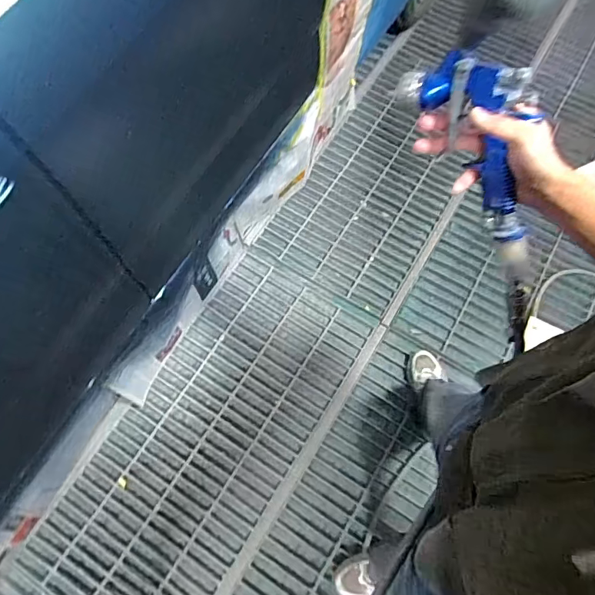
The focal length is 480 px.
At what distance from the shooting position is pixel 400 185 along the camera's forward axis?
5.984 ft

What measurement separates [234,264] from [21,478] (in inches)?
33.66

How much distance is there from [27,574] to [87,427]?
0.48 metres

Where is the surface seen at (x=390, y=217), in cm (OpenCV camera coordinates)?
(34.2, -29.1, 174.6)

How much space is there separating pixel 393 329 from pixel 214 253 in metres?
0.63

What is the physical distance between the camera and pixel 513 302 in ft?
1.87

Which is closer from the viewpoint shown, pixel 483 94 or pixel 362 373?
pixel 483 94

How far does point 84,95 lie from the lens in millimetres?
981

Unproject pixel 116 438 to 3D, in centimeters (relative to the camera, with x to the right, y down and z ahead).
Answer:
(-54.4, 42.4, 143.5)

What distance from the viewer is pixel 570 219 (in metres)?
0.49

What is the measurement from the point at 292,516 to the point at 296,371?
420 mm

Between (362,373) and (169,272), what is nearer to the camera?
(169,272)

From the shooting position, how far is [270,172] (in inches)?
55.96

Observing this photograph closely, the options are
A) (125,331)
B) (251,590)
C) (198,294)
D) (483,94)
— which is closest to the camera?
(483,94)

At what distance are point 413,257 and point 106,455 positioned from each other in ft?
3.87

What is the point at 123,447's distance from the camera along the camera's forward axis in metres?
1.43

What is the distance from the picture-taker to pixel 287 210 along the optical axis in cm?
175.3

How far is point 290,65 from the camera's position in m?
1.27

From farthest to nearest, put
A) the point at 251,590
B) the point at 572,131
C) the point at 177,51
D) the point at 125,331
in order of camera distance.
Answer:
the point at 572,131
the point at 251,590
the point at 125,331
the point at 177,51

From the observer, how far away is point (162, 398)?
1.48 meters

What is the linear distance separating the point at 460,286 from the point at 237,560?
1.11m

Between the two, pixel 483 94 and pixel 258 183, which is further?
pixel 258 183

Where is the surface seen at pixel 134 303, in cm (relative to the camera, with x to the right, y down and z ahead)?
(-38.6, 1.4, 112.9)
